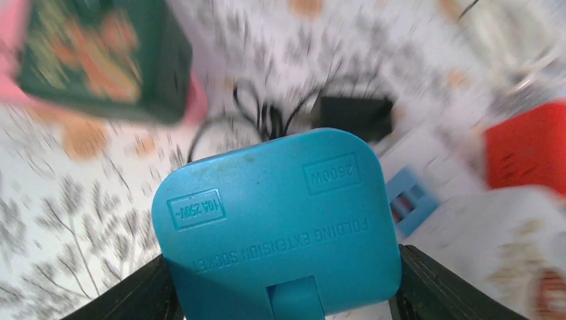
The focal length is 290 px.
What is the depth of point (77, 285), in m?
0.177
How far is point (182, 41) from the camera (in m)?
0.154
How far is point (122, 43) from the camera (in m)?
0.119
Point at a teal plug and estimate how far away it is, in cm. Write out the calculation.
Location: (273, 220)
Endpoints: (168, 262), (389, 207)
Span in pixels = sqrt((389 - 168)**2 + (262 - 207)**2) = 228 px
Actual span ~ 6.3 cm
Distance = focal length * actual span / span in pixels = 290 * 6.3 / 228 = 8.0 cm
